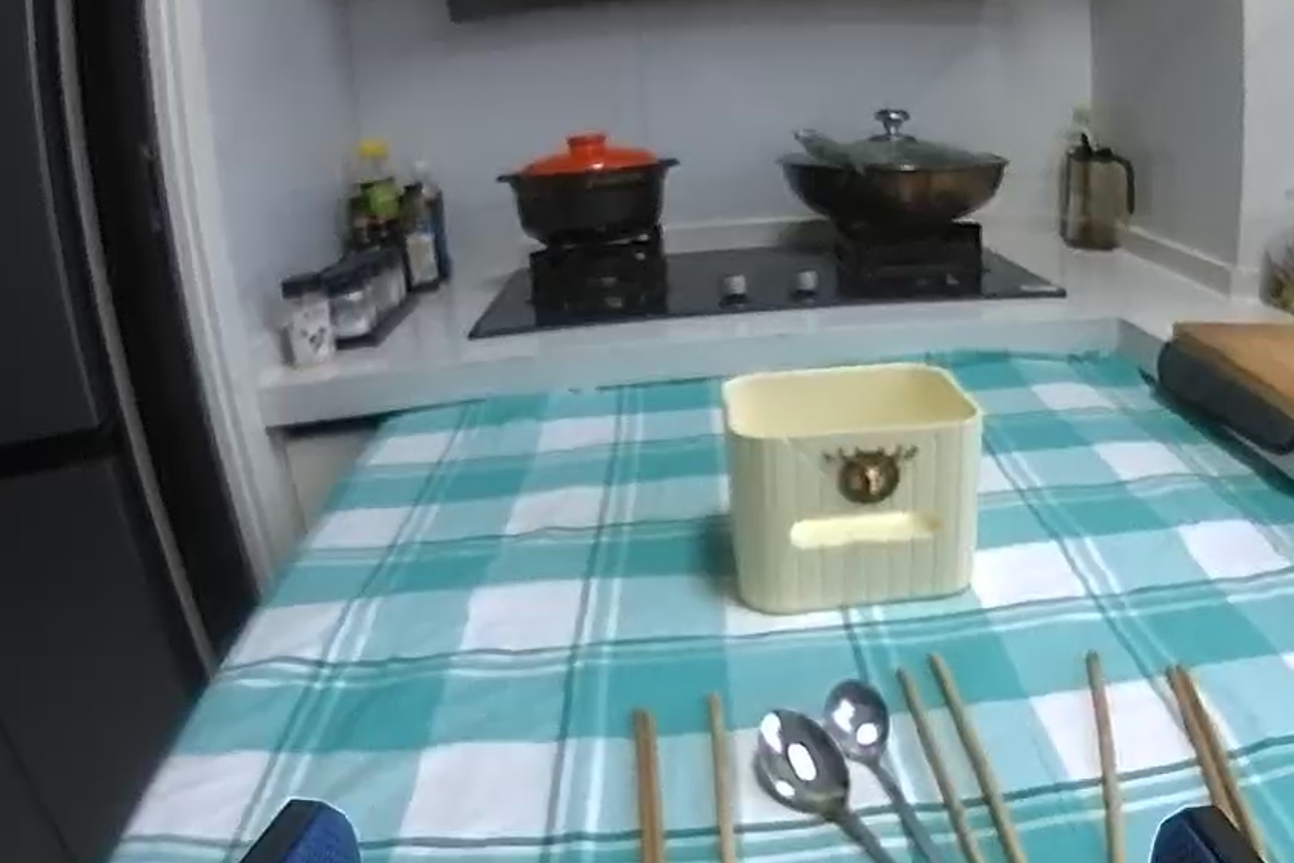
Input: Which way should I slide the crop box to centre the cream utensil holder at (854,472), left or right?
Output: Right.
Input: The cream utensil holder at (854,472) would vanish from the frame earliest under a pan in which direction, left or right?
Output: Left.
